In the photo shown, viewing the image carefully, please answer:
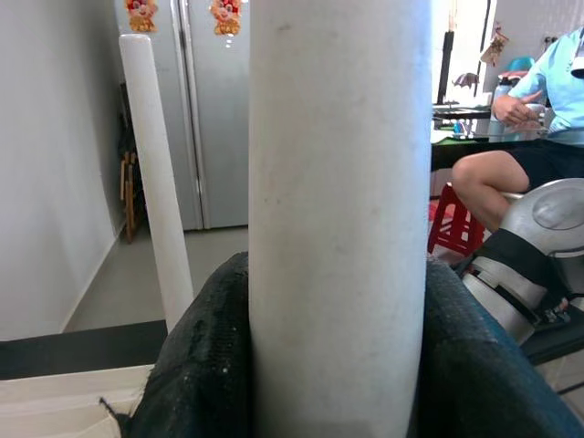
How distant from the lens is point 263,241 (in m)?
0.06

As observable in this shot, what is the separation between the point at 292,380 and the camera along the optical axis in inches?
2.37

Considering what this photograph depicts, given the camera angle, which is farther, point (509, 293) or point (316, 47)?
point (509, 293)

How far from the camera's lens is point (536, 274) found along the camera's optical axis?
0.26 meters

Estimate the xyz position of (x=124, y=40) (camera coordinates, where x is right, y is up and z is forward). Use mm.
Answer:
(-147, 152, 316)

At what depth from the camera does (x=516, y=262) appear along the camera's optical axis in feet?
0.88

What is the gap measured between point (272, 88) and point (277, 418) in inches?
2.13

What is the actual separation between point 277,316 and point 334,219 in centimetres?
1.9

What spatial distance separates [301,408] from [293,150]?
42 mm

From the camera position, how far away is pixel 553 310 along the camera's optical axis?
0.880 ft

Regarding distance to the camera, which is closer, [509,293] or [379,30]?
[379,30]

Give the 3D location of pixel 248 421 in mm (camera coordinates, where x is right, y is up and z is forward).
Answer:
(-9, -37, 67)

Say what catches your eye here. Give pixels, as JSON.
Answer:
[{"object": "seated person", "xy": [519, 118]}]

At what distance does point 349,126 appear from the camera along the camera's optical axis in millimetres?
55

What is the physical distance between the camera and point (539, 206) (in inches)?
10.99

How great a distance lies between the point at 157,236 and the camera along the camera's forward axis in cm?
38.4

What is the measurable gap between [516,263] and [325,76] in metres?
0.27
